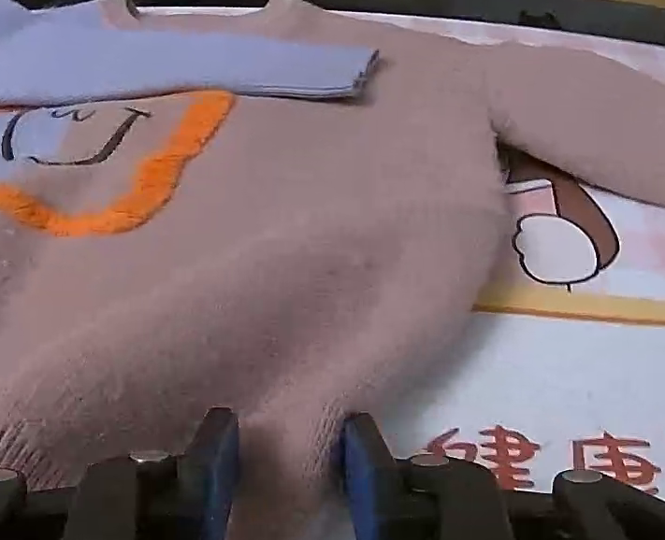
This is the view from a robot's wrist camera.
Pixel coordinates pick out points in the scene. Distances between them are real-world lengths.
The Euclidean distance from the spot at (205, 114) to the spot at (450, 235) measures 134 millimeters.
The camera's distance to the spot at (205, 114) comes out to 301 millimeters.
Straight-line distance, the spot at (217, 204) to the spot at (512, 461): 138 millimeters.
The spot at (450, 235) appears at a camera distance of 225 millimeters.
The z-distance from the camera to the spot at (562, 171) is 297 millimeters.
